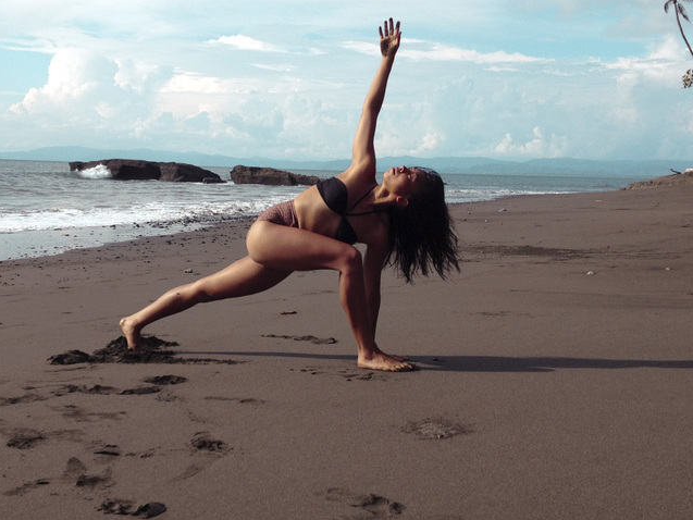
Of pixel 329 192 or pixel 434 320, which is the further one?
pixel 434 320

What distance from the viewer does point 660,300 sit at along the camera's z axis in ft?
20.0

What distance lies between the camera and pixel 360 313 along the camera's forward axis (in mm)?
4148

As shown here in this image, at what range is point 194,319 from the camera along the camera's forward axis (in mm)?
5697

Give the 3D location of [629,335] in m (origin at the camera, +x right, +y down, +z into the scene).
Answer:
(1.72, 0.46, 4.83)

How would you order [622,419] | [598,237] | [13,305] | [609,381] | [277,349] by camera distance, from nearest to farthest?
[622,419]
[609,381]
[277,349]
[13,305]
[598,237]

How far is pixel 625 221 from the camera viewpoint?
13.9 metres

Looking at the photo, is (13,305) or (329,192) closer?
(329,192)

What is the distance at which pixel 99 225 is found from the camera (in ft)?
53.5

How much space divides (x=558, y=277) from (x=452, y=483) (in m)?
5.22

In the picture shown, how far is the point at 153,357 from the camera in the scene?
4.47 meters

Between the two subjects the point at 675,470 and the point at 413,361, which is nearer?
the point at 675,470

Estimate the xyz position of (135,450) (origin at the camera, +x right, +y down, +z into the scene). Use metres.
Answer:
(-0.80, 0.72, 2.93)

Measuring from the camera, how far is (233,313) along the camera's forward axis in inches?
232

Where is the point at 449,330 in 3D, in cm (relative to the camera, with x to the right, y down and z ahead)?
(68, 46, 518)

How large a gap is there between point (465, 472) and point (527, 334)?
2.40m

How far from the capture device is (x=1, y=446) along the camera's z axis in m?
2.95

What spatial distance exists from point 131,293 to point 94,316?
1241 mm

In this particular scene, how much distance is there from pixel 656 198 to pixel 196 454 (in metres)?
21.6

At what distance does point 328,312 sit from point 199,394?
2241 mm

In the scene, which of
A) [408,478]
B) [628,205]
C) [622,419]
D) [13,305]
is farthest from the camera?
[628,205]

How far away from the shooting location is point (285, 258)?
411cm

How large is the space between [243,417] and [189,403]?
1.14 feet
